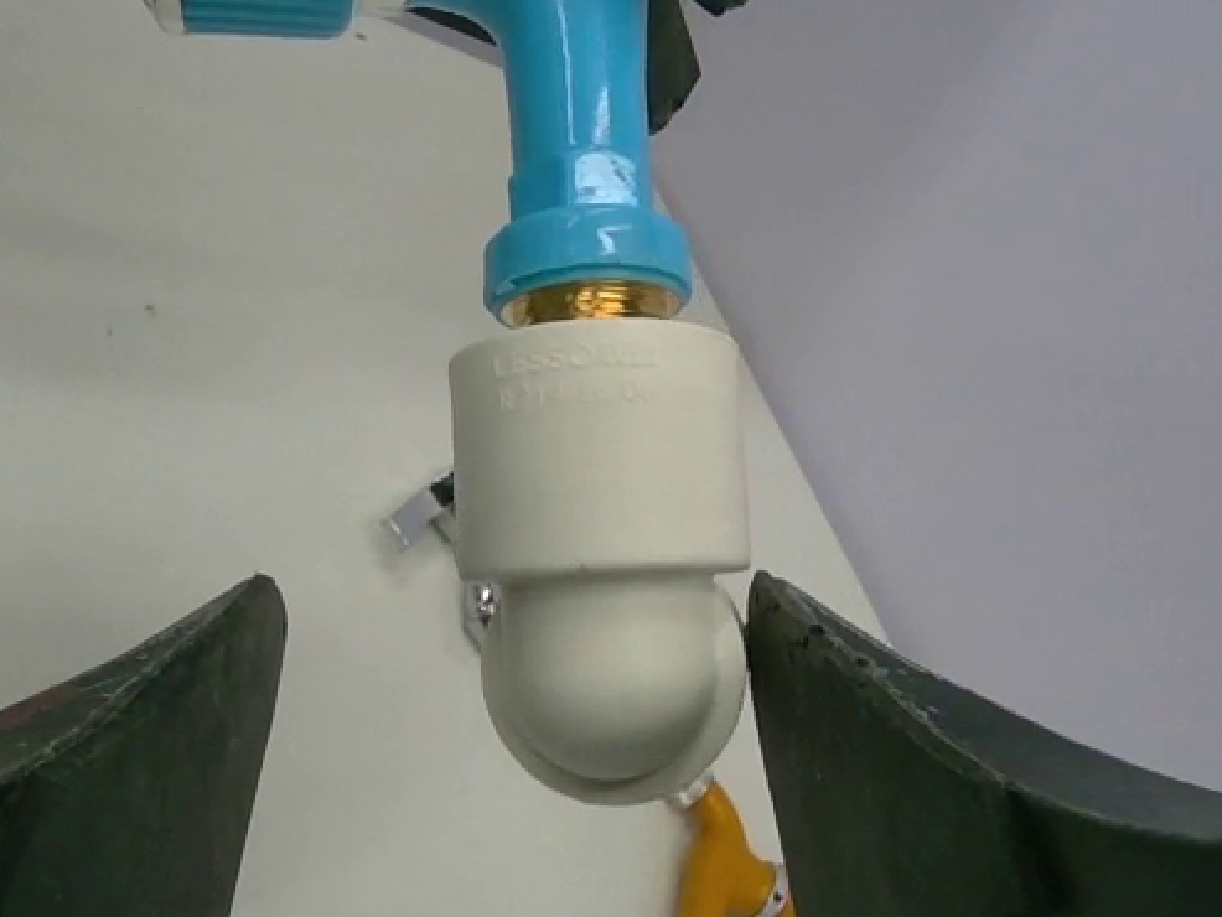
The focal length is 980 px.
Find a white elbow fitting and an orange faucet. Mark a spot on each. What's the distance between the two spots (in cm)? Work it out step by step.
White elbow fitting: at (598, 452), depth: about 11.0 cm
Orange faucet: at (729, 883), depth: about 41.9 cm
Offset across the image: about 19.6 cm
Depth offset = 41.9 - 11.0 = 30.9 cm
Total distance = sqrt(offset across the image^2 + depth offset^2) = sqrt(19.6^2 + 30.9^2) = 36.6 cm
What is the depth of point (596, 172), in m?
0.122
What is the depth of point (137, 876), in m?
0.095
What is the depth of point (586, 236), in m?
0.117
